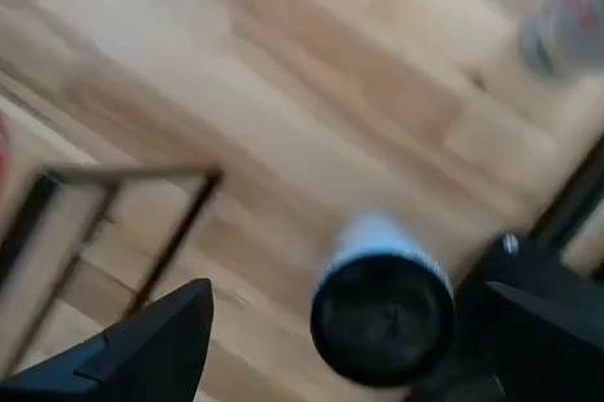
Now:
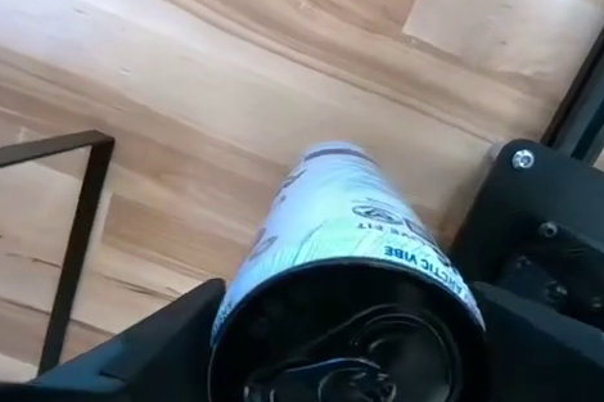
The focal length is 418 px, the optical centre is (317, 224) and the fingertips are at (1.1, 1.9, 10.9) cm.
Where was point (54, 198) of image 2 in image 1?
[169, 207]
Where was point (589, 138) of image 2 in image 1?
[560, 238]
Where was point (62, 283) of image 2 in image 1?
[154, 272]
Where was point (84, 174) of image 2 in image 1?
[196, 194]
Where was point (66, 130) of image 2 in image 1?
[193, 159]
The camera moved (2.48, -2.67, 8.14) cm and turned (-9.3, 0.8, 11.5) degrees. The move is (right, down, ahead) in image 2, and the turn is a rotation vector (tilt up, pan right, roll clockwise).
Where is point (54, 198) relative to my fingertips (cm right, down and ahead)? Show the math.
Match in image 1: (169, 207)
Lens distortion: small
Corrected for the turn = (169, 207) rotated by (9.3, -0.8, -11.5) degrees = (153, 170)
Shift in x = 153 - 54 = 99 px
Pixels from centre = 153 - 317 = -164 px
Depth = (focal length · move right - pixels from centre · move ahead) / shift = (418 · 2.48 - (-164) · 8.14) / 99 = (1036.64 - (-1334.96)) / 99 = 2371.6 / 99 = 24.0 cm
Right of the camera ≈ -15.3 cm
Down from the camera ≈ -1.5 cm
Offset = (right, down, depth) - fingertips = (-15.3, -1.5, 24.0) - (1.1, 1.9, 10.9) = (-16.4, -3.4, 13.1) cm
Between the fingers? no
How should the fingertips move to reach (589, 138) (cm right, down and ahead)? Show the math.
Match in image 1: (560, 238)
Lens distortion: small
Corrected for the turn = (560, 238) rotated by (9.3, -0.8, -11.5) degrees = (547, 122)
Shift in x = 547 - 589 = -42 px
Pixels from centre = 547 - 317 = 230 px
Depth = (focal length · move right - pixels from centre · move ahead) / shift = (418 · 2.48 - 230 · 8.14) / (-42) = (1036.64 - 1872.2) / (-42) = -835.56 / (-42) = 19.9 cm
Right of the camera = (x - centre x) · depth / focal length = (589 - 317) · 19.9 / 418 = 12.9 cm
Down from the camera = (y - centre y) · depth / focal length = (138 - 224) · 19.9 / 418 = -4.1 cm
Offset = (right, down, depth) - fingertips = (12.9, -4.1, 19.9) - (1.1, 1.9, 10.9) = (11.8, -6.0, 9.0) cm
Between the fingers? no
